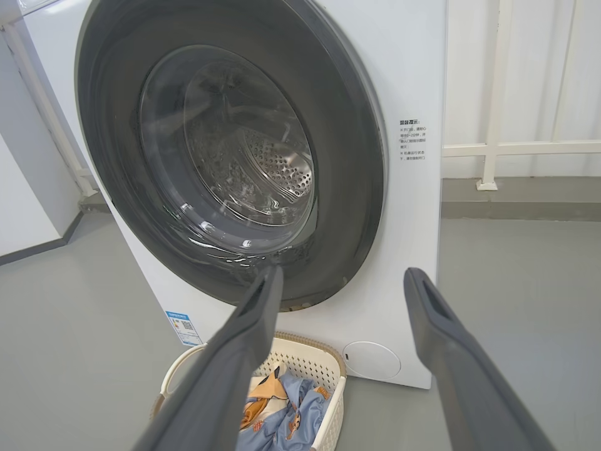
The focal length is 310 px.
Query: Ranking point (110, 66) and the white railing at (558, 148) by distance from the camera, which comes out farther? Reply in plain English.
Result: That would be the white railing at (558, 148).
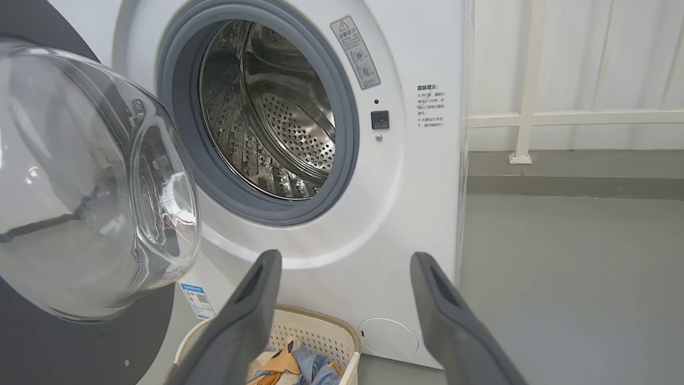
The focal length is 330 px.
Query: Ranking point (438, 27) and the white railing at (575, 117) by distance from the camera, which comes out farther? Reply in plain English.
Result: That would be the white railing at (575, 117).
